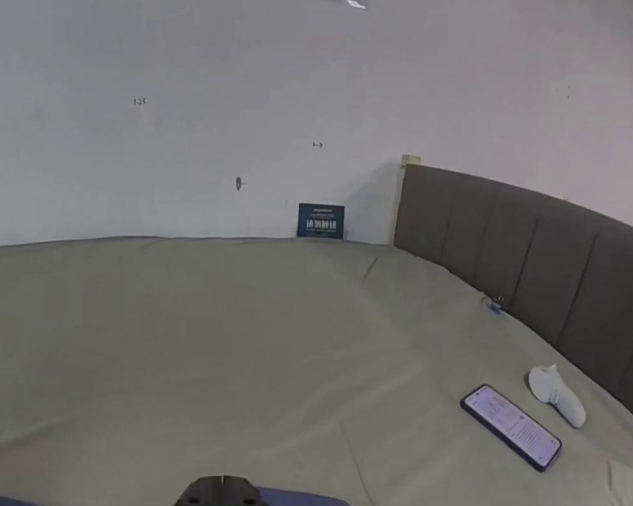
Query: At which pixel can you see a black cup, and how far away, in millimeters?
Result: I can't find the black cup in this picture.
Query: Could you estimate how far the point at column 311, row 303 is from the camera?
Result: about 719 mm
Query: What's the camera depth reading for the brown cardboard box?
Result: I can't spot any brown cardboard box.
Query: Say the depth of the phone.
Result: about 433 mm
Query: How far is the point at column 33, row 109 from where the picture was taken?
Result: about 906 mm
